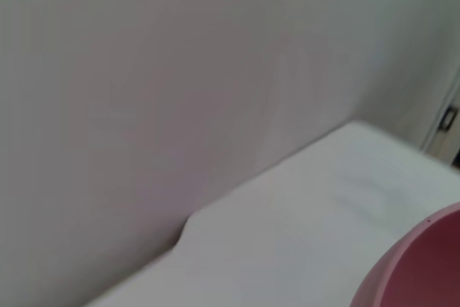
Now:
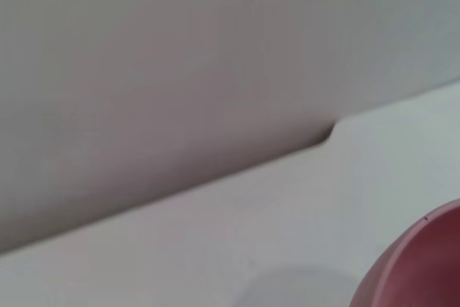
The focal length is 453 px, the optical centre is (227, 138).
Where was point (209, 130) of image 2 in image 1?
[28, 267]
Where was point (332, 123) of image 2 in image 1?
[186, 218]
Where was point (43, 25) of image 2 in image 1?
out of view
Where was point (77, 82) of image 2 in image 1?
out of view
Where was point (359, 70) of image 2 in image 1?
[198, 163]
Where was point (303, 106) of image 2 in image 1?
[145, 211]
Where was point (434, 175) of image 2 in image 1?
[287, 255]
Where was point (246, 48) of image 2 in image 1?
[49, 178]
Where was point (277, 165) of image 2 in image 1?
[123, 283]
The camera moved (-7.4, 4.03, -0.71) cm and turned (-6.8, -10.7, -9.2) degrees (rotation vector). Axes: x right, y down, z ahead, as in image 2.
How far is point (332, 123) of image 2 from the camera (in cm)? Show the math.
Match in image 1: (186, 218)
Lens distortion: small
Corrected for the turn = (186, 218) rotated by (6.8, 10.7, 9.2) degrees = (263, 163)
Parallax in x = 263 - 332 = -69 px
Pixels from centre = 263 - 227 = 36 px
Depth = (focal length * move right - pixels from centre * move ahead) / parallax = (453 * (-7.4) - 36 * (-0.71)) / (-69) = (-3352.2 - (-25.56)) / (-69) = -3326.64 / (-69) = 48.2 cm
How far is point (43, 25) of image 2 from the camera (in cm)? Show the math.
Match in image 1: out of view, so can't triangulate
Estimated depth ~ 23.6 cm
